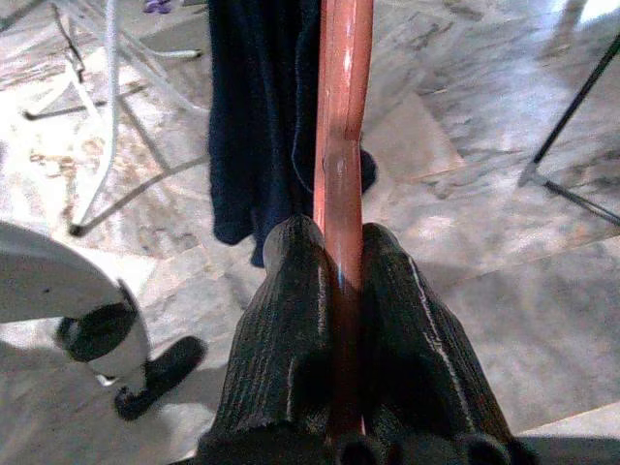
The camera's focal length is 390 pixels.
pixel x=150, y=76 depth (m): 1.044
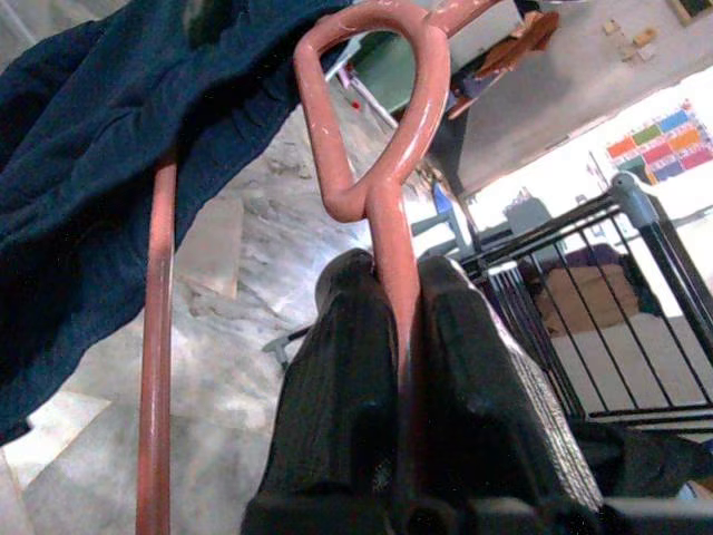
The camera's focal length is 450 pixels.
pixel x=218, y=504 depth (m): 0.869
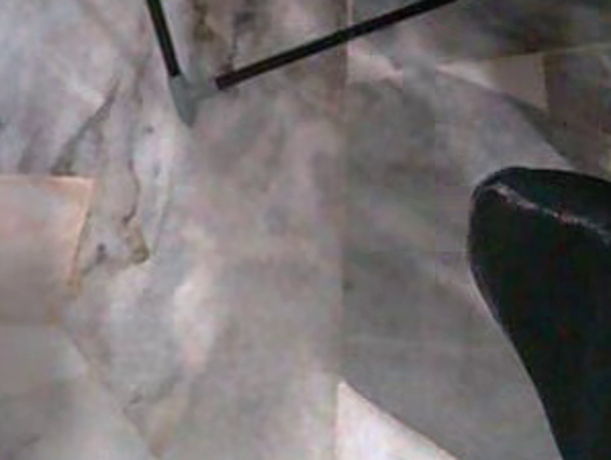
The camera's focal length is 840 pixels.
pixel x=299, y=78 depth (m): 1.073
